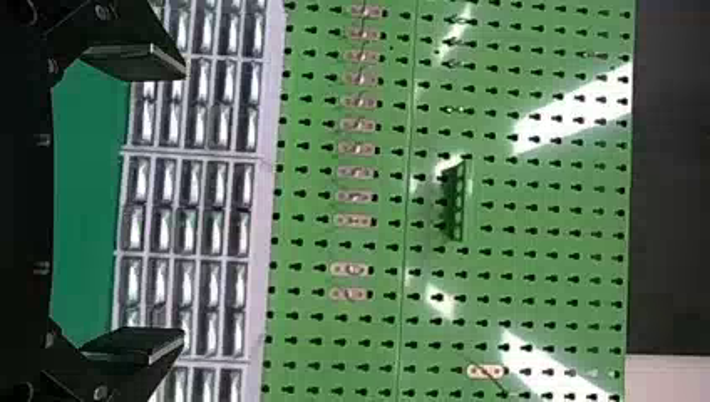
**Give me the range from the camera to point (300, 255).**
Around 74.1 cm

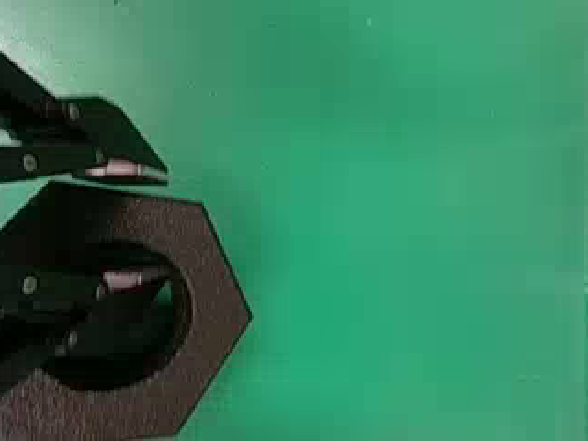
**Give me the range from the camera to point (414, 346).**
Around 26.7 cm

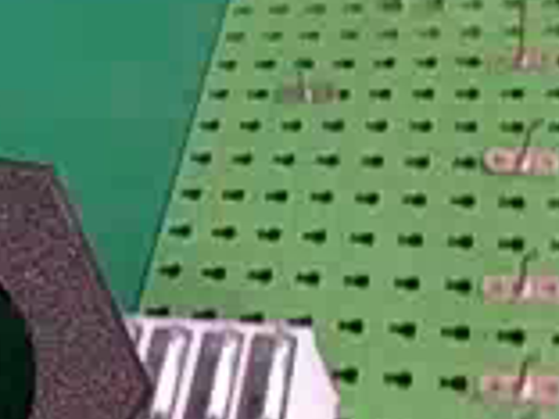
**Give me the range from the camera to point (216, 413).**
Around 55.4 cm

